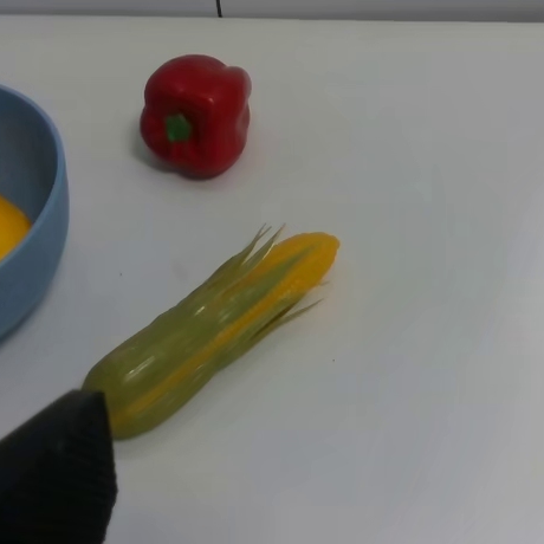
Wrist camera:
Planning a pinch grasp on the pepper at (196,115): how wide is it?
7.4cm.
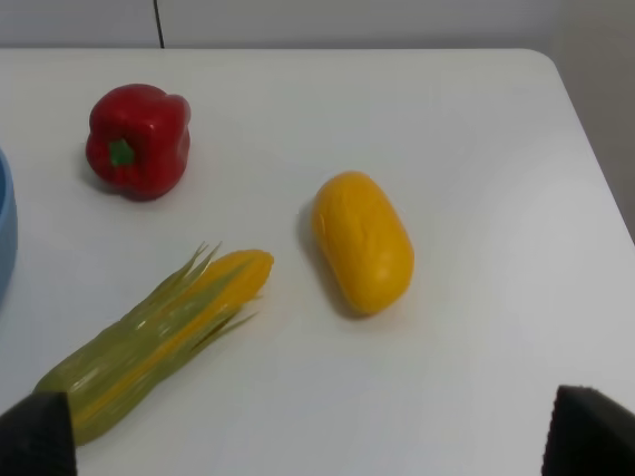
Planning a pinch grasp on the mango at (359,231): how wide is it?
5.8cm.
